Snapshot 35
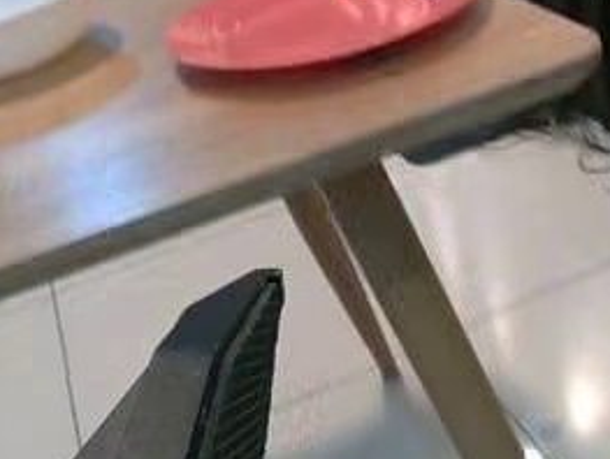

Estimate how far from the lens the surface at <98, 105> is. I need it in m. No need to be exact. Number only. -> 0.57
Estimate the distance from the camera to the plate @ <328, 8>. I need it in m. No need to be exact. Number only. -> 0.60
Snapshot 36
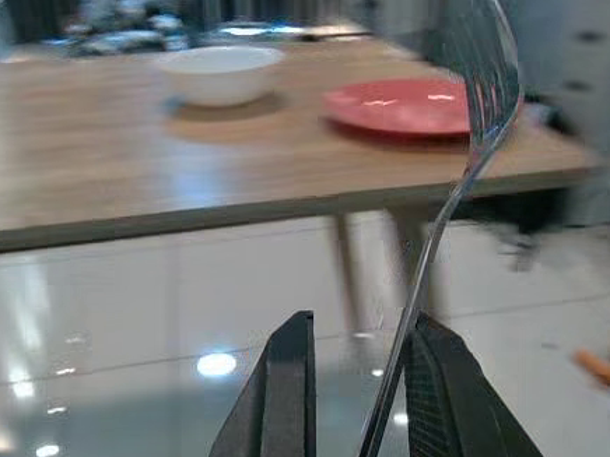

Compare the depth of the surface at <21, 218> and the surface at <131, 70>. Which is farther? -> surface at <131, 70>
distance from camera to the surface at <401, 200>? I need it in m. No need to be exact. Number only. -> 0.44
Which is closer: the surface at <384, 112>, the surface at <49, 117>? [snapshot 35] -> surface at <384, 112>
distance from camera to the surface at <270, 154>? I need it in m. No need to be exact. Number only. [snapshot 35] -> 0.46
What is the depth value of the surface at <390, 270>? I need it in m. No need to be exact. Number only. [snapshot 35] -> 0.60
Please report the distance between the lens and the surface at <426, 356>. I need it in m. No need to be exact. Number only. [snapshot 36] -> 0.09
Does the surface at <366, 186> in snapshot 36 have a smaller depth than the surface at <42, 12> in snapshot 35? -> Yes
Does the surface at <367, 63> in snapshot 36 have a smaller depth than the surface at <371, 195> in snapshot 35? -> No
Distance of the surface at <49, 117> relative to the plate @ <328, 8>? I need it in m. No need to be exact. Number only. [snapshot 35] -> 0.18
